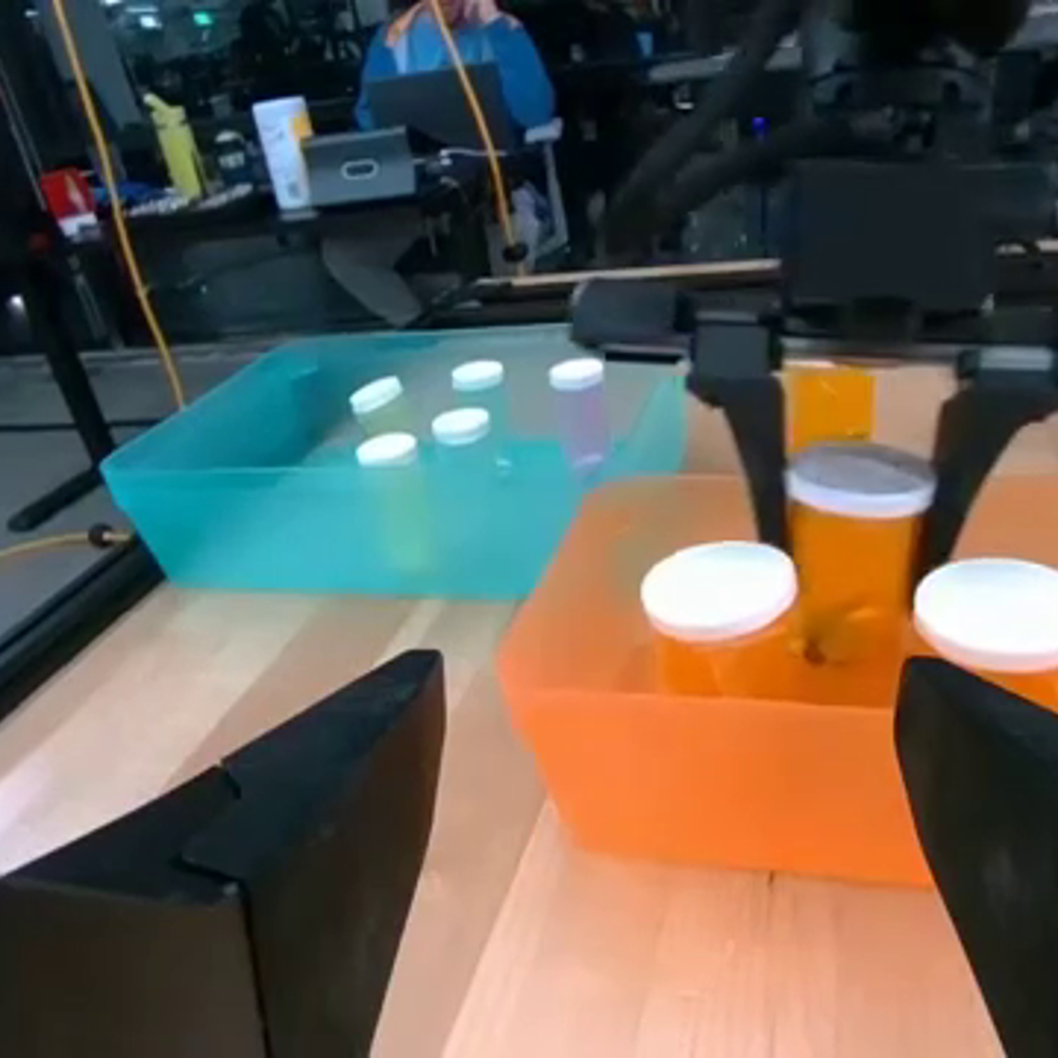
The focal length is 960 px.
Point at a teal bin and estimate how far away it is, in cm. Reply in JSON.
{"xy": [251, 501], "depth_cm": 42.5}
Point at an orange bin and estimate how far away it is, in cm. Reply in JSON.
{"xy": [747, 783], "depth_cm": 26.2}
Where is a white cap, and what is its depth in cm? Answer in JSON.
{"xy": [1003, 612], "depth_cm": 26.0}
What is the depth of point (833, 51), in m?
0.254
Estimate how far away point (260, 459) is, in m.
0.540
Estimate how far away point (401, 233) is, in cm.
211.4
